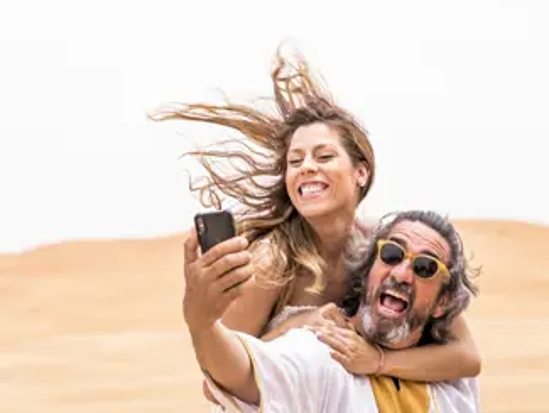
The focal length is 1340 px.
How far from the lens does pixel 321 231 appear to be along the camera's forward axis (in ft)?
12.0

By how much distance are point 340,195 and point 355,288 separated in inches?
11.0

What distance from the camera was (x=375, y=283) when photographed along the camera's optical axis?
130 inches

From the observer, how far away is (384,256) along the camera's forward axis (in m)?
3.30

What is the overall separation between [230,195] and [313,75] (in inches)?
18.5

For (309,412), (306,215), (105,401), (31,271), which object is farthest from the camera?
(31,271)

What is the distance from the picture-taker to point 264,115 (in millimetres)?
4043

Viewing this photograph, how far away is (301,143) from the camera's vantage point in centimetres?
370

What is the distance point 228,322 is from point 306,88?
0.89 metres

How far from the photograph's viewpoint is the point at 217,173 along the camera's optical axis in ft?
13.6

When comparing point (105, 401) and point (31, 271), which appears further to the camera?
point (31, 271)

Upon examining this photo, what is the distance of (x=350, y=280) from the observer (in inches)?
138

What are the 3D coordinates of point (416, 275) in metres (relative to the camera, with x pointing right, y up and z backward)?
(0.35, -0.17, -3.28)

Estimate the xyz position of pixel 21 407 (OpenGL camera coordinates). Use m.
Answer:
(-2.62, -2.07, -13.84)

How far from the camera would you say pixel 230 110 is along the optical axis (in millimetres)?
4116

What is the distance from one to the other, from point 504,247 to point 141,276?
5215 mm

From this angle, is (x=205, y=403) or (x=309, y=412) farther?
(x=205, y=403)

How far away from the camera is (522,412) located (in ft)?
44.2

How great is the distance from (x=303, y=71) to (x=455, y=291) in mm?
983

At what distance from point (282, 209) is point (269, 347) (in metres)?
0.95

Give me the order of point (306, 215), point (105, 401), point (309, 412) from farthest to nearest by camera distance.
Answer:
1. point (105, 401)
2. point (306, 215)
3. point (309, 412)

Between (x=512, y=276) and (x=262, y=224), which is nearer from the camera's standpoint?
(x=262, y=224)

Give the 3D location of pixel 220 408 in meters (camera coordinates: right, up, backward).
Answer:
(-0.14, -0.53, -3.50)
